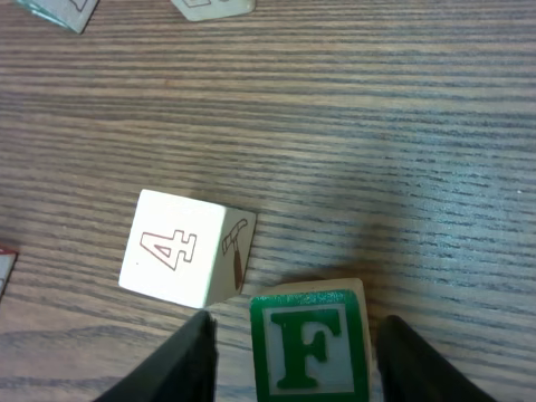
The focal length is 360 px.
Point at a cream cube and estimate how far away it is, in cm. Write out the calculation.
Position in the image: (187, 256)
Edge pixels: (175, 302), (199, 201)
Apparent size = √((199 − 175)² + (302 − 201)²) = 104 px
Real size ≈ 3.0 cm
Depth = focal length × real size / apparent size = 360 × 3.0 / 104 = 10.4 cm
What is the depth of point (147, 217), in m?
0.110
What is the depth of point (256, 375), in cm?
9.6
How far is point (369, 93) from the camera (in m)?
0.133
